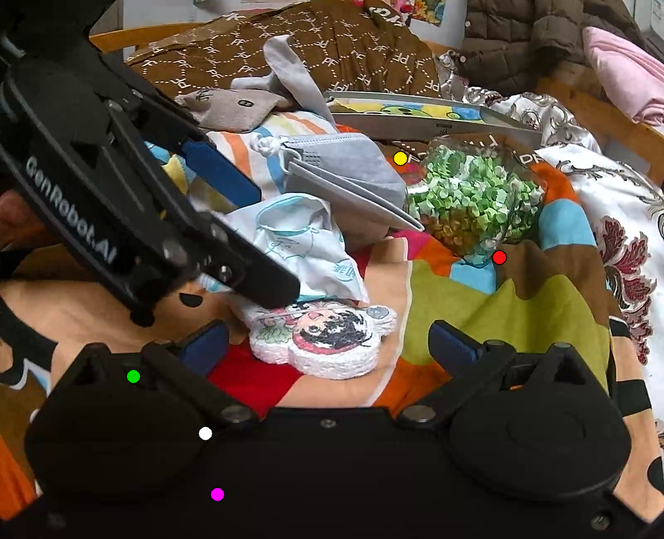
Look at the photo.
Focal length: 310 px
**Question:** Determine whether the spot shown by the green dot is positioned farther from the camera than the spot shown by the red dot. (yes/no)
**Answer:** no

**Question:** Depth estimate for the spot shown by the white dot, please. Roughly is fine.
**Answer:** 5 cm

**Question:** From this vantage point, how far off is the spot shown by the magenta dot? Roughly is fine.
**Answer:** 4 cm

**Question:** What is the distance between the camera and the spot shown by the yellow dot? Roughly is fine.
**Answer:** 39 cm

